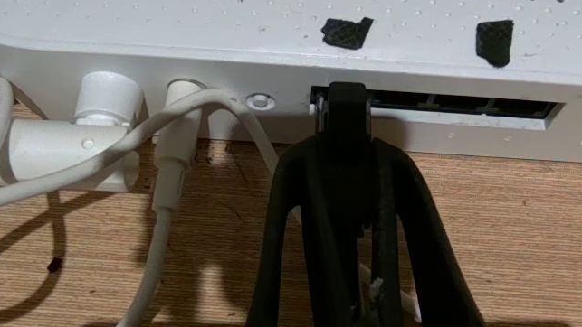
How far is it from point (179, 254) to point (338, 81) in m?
0.053

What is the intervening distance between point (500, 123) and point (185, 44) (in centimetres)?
7.3

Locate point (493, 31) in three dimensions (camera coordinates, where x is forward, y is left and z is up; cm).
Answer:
(12.0, -4.1, 2.7)

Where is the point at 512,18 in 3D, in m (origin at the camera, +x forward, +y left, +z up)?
(0.123, -0.046, 0.030)

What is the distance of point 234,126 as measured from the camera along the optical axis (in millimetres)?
141

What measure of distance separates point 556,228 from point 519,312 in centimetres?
2.4

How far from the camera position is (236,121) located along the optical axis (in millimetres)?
139

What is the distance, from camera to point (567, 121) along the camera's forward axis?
130 millimetres

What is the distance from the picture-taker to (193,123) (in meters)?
0.125

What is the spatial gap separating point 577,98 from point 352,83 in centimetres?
4.8

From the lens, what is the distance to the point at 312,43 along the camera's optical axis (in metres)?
0.120

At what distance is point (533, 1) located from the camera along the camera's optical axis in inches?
4.95

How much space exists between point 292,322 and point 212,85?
0.055m

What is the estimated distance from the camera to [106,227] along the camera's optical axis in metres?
0.136

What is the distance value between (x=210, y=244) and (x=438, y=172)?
59 millimetres

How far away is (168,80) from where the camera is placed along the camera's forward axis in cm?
12.7

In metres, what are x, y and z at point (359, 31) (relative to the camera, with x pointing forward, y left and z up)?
(0.121, -0.014, 0.027)

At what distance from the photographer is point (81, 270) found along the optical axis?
0.131 meters
